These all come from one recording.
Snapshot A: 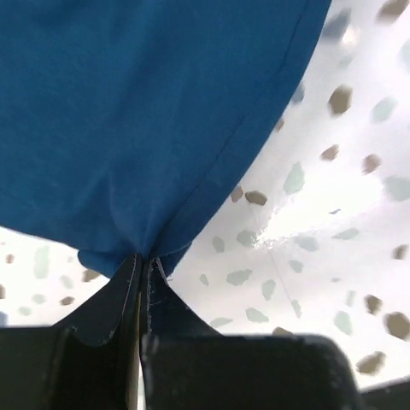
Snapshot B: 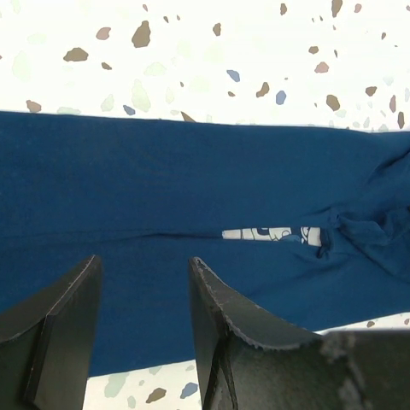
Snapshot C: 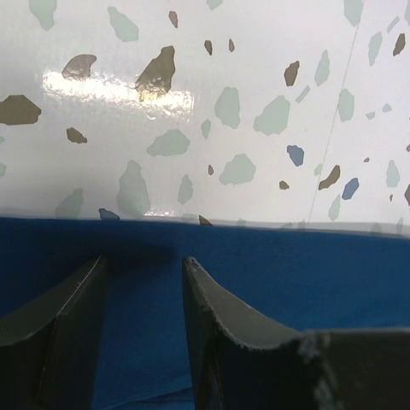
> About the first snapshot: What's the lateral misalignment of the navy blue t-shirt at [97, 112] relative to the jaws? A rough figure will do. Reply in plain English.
To line the gripper up with the navy blue t-shirt at [97, 112], it needs to move 3 cm left.
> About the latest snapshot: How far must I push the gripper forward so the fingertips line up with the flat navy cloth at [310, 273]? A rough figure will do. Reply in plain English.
Along the tool axis, the flat navy cloth at [310, 273] sits beyond the tool tip by 3 cm.
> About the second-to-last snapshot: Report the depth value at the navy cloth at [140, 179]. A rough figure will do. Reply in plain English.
The estimated depth of the navy cloth at [140, 179] from the camera is 27 cm.
